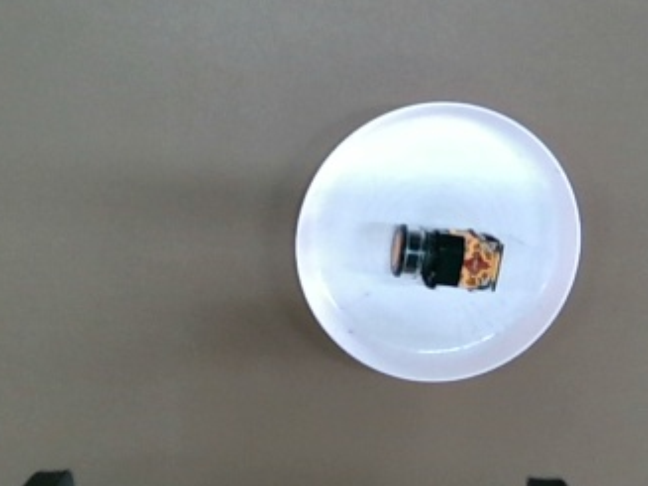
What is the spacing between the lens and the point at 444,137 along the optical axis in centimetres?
48.8

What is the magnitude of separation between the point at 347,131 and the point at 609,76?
174 millimetres

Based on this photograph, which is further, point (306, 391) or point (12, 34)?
point (306, 391)

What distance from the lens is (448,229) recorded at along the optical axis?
506 mm

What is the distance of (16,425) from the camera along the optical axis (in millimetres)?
535

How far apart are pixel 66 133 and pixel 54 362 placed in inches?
6.05

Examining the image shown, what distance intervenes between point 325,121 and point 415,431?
224 millimetres

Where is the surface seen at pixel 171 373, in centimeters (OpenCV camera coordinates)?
(-10.3, 8.8, 52.8)

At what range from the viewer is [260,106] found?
1.606 ft

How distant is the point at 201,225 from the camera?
1.661 feet

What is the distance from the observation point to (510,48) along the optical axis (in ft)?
1.585

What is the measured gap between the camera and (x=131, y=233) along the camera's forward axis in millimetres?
507

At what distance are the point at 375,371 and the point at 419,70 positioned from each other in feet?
0.674

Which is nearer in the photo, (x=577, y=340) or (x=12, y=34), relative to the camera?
(x=12, y=34)

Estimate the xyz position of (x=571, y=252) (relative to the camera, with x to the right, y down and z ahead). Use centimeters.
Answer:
(16.3, 0.6, 49.8)

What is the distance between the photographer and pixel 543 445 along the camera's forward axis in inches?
21.43

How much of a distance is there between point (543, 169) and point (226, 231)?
0.689 feet

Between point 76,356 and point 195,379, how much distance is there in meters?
0.081

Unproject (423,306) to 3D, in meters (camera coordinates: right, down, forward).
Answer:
(0.067, 0.043, 0.518)

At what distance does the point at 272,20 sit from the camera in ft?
1.567

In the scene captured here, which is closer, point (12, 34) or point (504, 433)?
point (12, 34)
